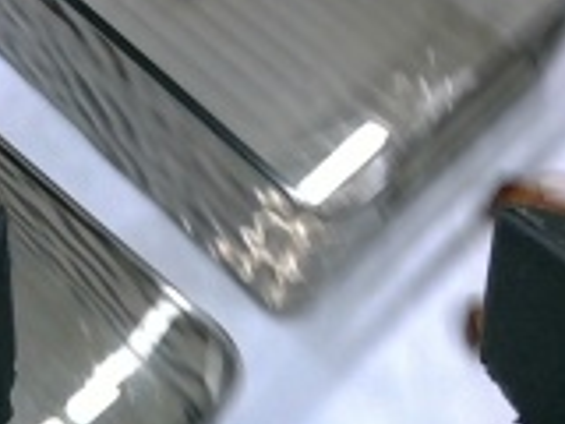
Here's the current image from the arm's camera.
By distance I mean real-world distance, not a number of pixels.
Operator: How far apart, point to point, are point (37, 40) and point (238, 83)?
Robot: Somewhere around 79 millimeters.
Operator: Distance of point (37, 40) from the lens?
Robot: The depth is 244 millimeters.
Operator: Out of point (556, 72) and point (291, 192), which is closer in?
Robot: Point (291, 192) is in front.
